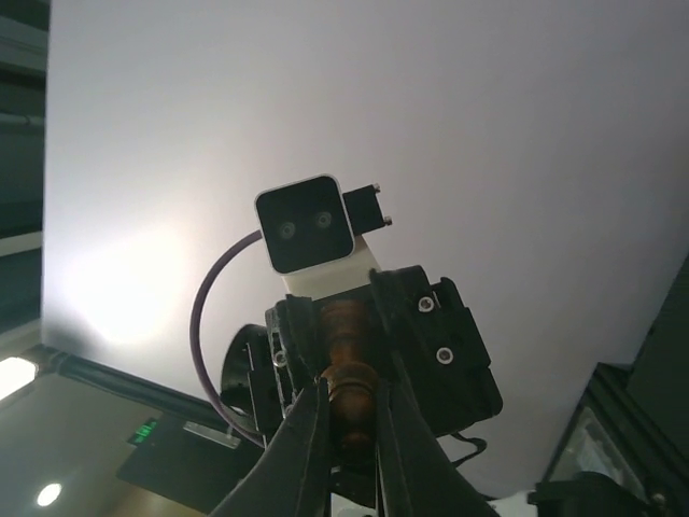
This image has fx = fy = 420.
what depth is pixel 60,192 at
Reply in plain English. From the lens, pixel 60,192 is about 75.0cm away.
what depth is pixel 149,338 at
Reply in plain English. From the lens, pixel 149,338 is about 78.3cm away.
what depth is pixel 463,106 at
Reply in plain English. From the lens, pixel 463,106 is about 56.8cm away.
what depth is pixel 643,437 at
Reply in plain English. From the lens, pixel 643,437 is about 47.5cm away.
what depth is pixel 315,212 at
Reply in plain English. From the lens, pixel 315,212 is about 20.3cm away.
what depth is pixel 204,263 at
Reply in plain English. From the lens, pixel 204,263 is about 71.4cm away.
